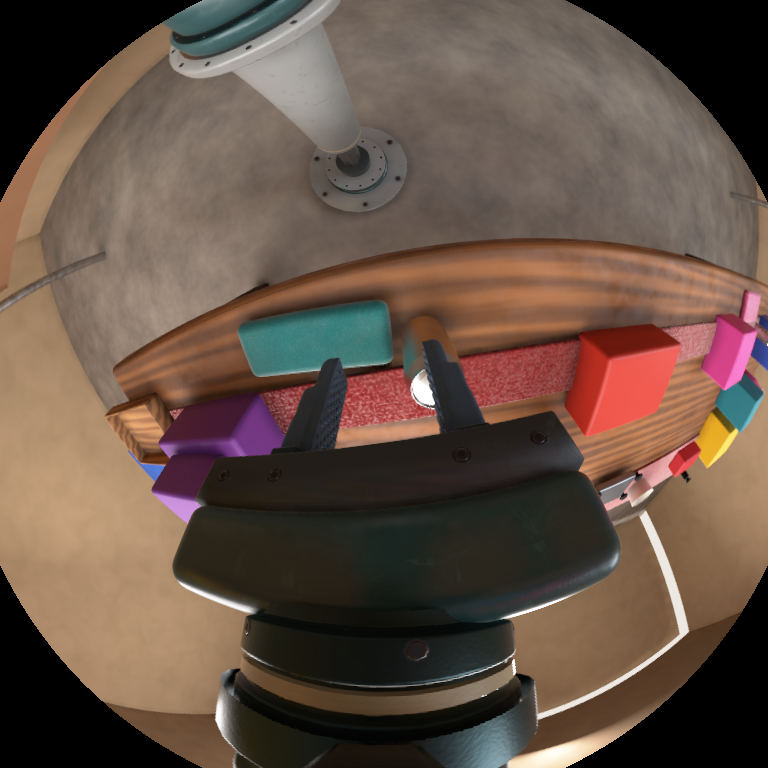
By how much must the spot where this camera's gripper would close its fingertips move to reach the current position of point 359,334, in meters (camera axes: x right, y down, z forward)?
(-0.030, -0.050, 0.163)

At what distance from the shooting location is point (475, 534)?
0.040 meters

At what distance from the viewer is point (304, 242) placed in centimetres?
93.7

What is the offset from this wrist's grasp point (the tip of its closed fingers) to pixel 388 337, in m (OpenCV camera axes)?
(0.006, -0.047, 0.169)

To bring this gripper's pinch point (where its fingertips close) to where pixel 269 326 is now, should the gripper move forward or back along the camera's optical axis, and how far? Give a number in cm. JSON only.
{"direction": "forward", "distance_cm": 15.8}

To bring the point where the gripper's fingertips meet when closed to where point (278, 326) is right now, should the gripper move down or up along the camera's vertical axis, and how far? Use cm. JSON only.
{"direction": "up", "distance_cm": 6.3}

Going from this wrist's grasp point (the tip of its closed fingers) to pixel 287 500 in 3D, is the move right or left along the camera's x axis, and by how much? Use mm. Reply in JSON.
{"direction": "left", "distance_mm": 24}

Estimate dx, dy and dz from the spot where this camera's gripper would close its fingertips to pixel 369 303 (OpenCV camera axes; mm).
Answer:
(-17, -85, 147)

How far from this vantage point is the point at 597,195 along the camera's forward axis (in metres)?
0.681

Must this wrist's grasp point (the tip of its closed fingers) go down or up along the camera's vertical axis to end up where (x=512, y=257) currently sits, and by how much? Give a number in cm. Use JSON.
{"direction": "up", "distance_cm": 15.1}

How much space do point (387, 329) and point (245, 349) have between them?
0.205 m

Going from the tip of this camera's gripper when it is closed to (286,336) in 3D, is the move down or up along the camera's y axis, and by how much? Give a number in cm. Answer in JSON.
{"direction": "up", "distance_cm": 5.0}

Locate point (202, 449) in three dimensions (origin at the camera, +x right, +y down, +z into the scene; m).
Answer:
(-0.286, 0.103, 0.324)

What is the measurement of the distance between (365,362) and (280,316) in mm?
130

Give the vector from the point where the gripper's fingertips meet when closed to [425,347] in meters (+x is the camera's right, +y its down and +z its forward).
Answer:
(0.023, -0.007, -0.016)

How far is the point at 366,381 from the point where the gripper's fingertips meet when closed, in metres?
0.221

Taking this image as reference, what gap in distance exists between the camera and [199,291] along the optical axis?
103.5cm

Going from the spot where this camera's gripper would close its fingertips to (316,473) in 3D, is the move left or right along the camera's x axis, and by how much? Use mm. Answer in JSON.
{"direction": "left", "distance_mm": 17}

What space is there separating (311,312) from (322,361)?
0.069 meters

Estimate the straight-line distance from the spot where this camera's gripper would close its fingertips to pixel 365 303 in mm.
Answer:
172
